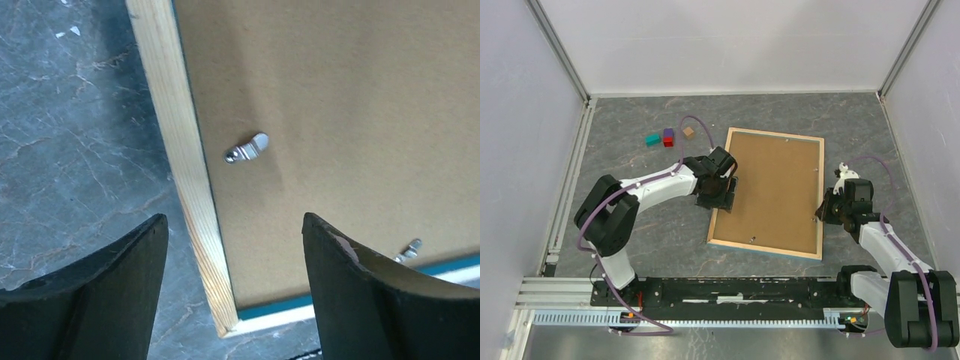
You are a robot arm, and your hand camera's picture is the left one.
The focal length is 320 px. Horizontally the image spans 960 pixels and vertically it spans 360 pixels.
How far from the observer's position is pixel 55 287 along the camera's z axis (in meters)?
0.071

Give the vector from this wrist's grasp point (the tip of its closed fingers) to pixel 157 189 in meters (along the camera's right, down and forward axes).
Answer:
(-0.040, -0.014, 0.018)

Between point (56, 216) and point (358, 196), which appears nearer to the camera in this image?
point (56, 216)

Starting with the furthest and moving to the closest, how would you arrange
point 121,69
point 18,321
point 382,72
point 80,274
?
point 382,72 → point 121,69 → point 80,274 → point 18,321

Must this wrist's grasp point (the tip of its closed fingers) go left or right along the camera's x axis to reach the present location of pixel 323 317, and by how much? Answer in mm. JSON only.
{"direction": "right", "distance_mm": 32}

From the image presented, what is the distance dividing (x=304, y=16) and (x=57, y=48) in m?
0.100

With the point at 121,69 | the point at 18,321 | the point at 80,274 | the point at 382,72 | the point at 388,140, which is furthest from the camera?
the point at 388,140

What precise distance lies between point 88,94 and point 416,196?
192mm

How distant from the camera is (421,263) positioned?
9.48 inches

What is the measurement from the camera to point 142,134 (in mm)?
150

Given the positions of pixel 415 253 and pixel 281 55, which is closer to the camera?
pixel 281 55

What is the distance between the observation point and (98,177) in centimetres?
15.7

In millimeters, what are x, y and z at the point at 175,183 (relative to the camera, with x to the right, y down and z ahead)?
(-33, 2, 167)

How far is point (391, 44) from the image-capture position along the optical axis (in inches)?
5.78

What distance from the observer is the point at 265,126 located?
158 mm

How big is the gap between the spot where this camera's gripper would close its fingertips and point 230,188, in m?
0.029

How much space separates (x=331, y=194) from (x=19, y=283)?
18.7cm

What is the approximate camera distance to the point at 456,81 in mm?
163

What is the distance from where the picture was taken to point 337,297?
9.8 centimetres

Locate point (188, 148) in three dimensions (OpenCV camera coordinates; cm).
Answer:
(-2.4, -1.5, 15.1)

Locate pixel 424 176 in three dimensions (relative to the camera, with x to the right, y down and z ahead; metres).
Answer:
(0.111, -0.002, 0.194)

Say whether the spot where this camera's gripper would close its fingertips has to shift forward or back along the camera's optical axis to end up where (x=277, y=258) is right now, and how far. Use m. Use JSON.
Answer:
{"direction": "forward", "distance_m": 0.060}

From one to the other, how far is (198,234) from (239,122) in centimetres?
6.4

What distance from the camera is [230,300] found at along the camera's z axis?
0.204 metres

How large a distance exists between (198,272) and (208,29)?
14.1 centimetres

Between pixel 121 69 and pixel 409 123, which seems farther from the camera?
pixel 409 123

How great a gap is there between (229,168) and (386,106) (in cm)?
8.5
